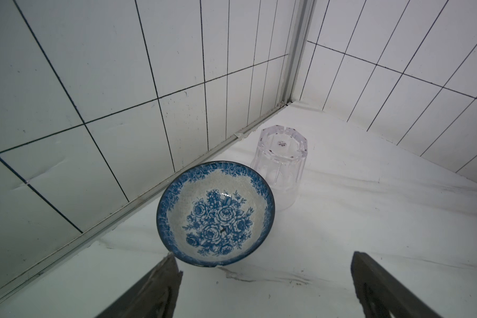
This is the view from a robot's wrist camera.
The gripper needs to line up with the blue floral bowl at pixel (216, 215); what side-to-side move does that take? Round it.
Answer: Left by 6 cm.
How much does the wrist need to advance for the fingertips to be even with the blue floral bowl? Round it.
Answer: Approx. 11 cm.
